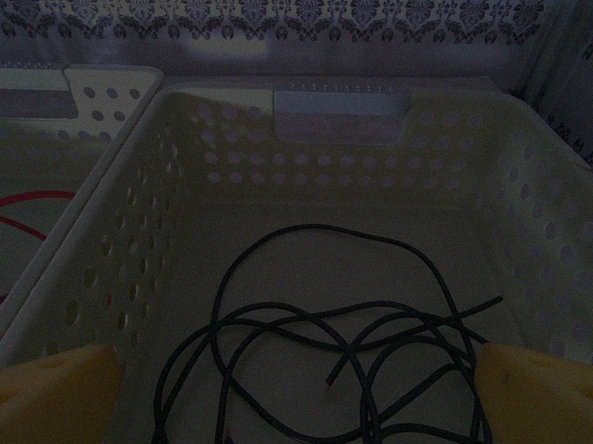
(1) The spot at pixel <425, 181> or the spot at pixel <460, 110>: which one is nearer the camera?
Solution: spot at pixel <460, 110>
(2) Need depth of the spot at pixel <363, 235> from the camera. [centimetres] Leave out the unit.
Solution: 23
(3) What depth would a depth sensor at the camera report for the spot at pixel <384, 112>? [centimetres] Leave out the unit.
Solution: 22
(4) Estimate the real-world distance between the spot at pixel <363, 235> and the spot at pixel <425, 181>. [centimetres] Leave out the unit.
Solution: 6
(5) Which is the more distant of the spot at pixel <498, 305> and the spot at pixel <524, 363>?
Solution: spot at pixel <498, 305>
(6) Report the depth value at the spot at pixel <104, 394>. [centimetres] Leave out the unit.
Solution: 9
